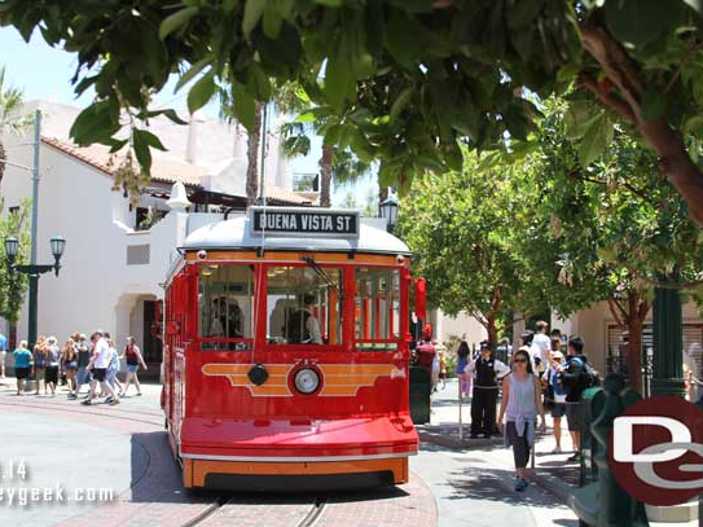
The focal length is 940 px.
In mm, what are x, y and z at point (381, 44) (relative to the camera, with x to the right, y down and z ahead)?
(80, -585, 2511)

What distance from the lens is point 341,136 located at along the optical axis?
4.38m

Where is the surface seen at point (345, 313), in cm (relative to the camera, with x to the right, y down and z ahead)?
(-7, 58, 1084)

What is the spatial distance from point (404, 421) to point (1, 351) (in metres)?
27.0

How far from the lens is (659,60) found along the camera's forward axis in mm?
2958

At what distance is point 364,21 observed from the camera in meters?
2.52

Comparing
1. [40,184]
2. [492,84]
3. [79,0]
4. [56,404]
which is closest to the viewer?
[79,0]

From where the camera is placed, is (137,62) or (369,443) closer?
(137,62)

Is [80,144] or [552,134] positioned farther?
[552,134]

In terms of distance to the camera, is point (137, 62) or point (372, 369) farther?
point (372, 369)

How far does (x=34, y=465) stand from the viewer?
508 inches

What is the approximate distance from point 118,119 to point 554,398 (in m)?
13.0

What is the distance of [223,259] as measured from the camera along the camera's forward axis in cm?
1063

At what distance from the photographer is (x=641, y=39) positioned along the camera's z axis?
2251 millimetres

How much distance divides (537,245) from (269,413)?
5.69 m

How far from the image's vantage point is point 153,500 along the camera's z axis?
1051cm

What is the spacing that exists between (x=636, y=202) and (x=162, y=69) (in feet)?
27.0

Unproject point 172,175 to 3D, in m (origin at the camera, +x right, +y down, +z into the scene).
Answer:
(-7.25, -3.57, 37.99)

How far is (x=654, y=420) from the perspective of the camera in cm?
398

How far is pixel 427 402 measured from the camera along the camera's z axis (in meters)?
18.3

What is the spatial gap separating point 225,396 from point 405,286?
2.53 meters

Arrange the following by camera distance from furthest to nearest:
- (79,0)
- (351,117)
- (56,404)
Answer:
(56,404) > (351,117) > (79,0)

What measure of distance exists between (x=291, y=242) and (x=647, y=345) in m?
17.2
